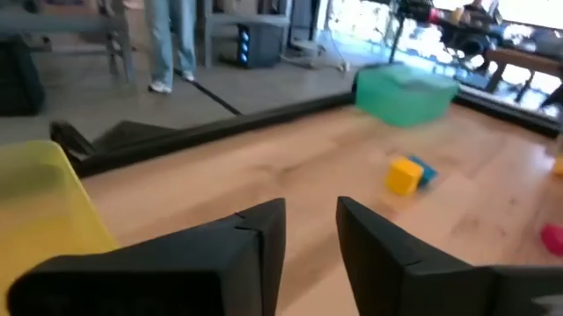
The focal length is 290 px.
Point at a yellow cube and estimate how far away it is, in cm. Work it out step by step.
Pixel: (405, 172)
Endpoints: (395, 192), (410, 161)
Apparent span = √((410 - 395)² + (192 - 161)²) = 34 px
Actual span ≈ 4.1 cm
Distance from the camera = focal length · actual span / apparent span = 290 · 4.1 / 34 = 35.0 cm
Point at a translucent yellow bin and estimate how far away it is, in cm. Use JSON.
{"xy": [51, 226], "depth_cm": 23.3}
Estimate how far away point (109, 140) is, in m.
0.824
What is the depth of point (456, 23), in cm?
349.8
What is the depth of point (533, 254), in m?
0.277
